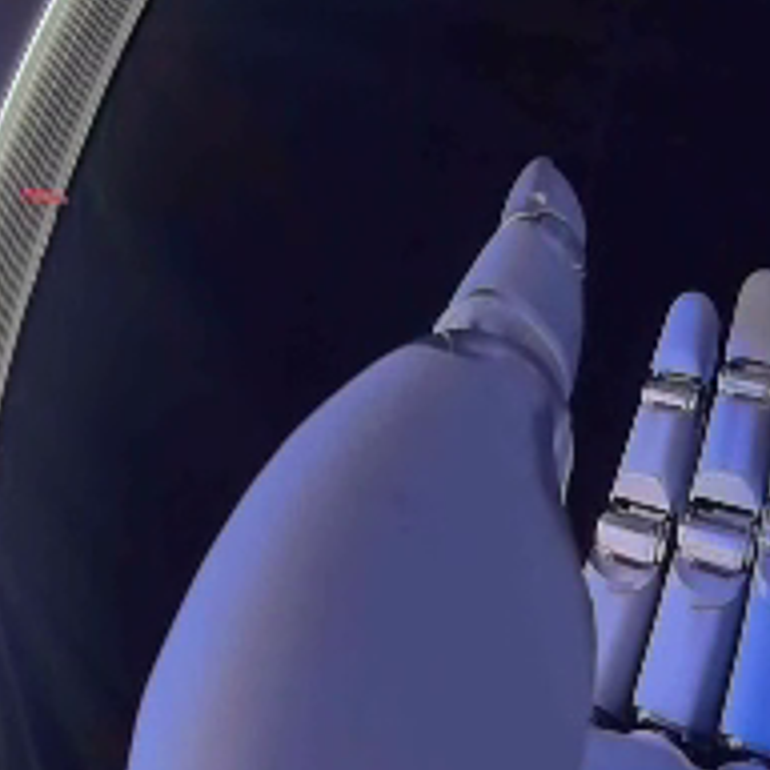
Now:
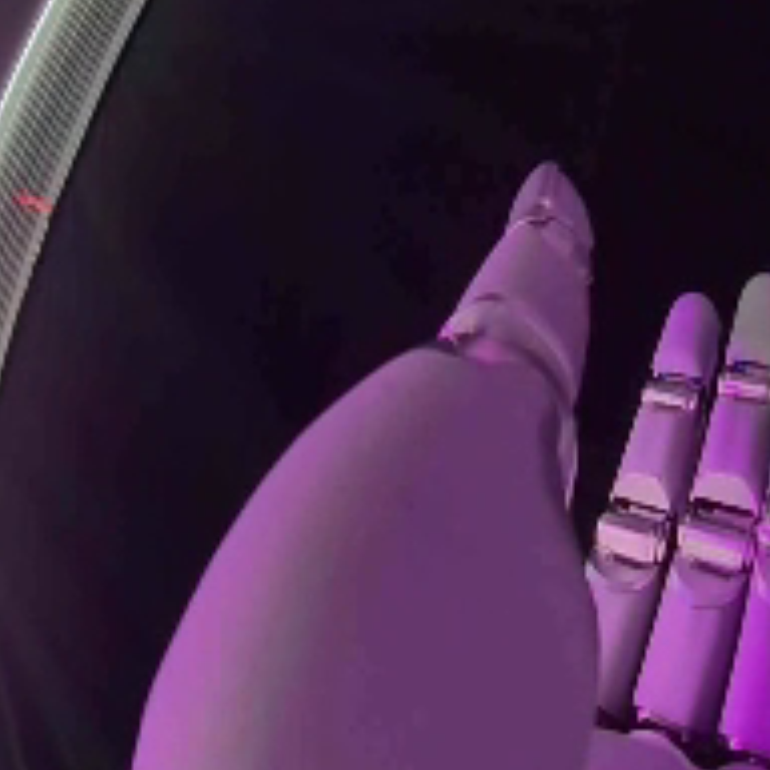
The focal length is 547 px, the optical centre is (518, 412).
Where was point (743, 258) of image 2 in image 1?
[743, 251]
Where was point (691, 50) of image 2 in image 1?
[695, 39]
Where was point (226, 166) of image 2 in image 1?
[232, 159]
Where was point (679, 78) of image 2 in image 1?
[683, 67]
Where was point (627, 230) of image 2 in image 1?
[632, 218]
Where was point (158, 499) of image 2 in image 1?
[167, 490]
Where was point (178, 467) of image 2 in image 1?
[187, 458]
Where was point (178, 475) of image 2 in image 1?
[187, 466]
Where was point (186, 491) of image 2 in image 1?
[195, 482]
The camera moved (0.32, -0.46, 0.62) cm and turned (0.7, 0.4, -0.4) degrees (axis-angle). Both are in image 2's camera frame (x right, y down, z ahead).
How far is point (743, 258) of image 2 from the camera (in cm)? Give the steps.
Match in image 1: (743, 251)
Lens distortion: too large to triangulate
Depth: about 56.4 cm
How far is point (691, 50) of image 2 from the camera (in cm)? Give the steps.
Match in image 1: (695, 39)
Lens distortion: too large to triangulate
Depth: about 63.0 cm
